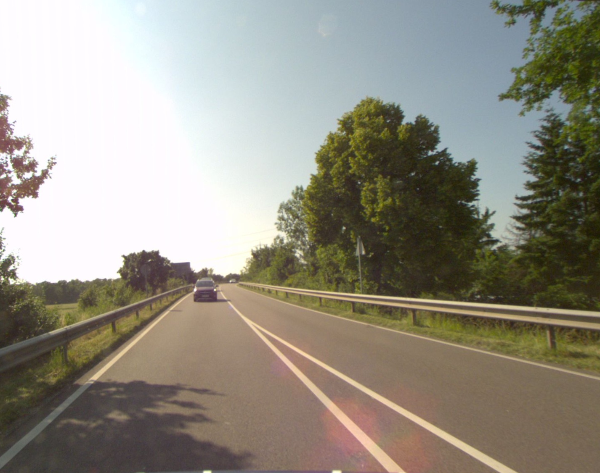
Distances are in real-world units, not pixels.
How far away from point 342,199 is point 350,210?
1.46 m

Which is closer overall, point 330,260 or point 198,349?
point 198,349

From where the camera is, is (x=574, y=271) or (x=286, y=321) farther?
(x=574, y=271)

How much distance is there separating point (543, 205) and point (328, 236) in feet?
77.4

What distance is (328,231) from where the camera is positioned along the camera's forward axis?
21.9 metres

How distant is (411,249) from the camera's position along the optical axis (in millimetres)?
17408

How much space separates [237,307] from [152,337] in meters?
10.1

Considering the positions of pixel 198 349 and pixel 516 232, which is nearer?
pixel 198 349

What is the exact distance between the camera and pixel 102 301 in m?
24.2

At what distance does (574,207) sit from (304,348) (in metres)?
33.2

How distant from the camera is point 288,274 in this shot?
39.9 m

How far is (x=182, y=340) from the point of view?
9.91 meters

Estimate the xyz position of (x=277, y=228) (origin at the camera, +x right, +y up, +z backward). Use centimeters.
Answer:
(-229, 71, -3575)

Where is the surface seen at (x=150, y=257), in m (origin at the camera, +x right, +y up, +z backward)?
(-18.40, -2.44, -44.61)

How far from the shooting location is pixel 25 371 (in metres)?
4.58

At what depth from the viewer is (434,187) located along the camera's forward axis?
1760 centimetres

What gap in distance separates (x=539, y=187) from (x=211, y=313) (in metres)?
31.2

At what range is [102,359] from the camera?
722cm

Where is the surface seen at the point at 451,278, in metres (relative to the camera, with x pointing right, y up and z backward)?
(6.42, -1.99, -18.96)

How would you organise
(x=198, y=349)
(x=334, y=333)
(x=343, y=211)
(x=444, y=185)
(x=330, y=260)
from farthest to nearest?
1. (x=330, y=260)
2. (x=343, y=211)
3. (x=444, y=185)
4. (x=334, y=333)
5. (x=198, y=349)

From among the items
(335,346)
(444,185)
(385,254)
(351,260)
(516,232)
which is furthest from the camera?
(516,232)

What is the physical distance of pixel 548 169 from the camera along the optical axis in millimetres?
36648

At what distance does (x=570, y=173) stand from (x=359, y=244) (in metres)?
25.8
